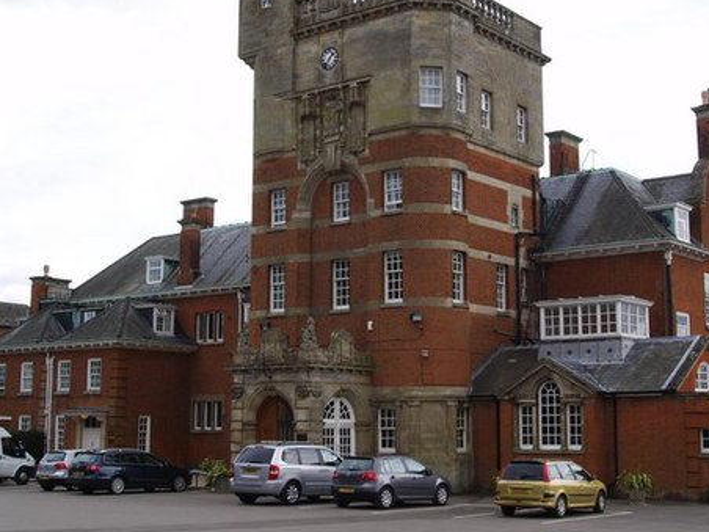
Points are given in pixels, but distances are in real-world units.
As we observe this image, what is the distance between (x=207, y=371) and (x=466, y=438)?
57.4ft

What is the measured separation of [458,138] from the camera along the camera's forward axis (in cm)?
4267

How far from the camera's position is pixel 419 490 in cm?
3361

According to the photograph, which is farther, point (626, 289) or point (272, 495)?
point (626, 289)

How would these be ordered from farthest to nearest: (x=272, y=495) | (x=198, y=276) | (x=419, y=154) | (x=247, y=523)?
(x=198, y=276)
(x=419, y=154)
(x=272, y=495)
(x=247, y=523)

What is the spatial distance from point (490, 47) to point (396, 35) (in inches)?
175

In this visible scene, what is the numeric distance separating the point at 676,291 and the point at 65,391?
29.4 meters

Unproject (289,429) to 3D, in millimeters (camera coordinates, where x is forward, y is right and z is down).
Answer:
(43467, -2478, 6216)

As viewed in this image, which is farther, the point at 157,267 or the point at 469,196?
the point at 157,267

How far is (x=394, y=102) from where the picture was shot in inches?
1679

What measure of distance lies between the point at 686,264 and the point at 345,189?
14065 millimetres

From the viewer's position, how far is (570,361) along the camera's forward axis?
135 ft

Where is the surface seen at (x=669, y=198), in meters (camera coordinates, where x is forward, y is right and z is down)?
(48.46, 13.56, -2.90)

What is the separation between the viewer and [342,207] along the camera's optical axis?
4488 cm

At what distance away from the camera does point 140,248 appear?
213ft

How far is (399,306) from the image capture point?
41.8 meters

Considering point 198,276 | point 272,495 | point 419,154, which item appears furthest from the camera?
point 198,276

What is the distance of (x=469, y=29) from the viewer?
43.6 meters

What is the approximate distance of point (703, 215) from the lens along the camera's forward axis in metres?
47.4

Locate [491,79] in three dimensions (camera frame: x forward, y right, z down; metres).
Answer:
(45.02, 5.49, -7.47)

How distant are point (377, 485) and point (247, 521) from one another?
5.11 meters

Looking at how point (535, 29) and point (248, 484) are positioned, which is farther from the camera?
point (535, 29)

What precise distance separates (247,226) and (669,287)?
77.9 ft
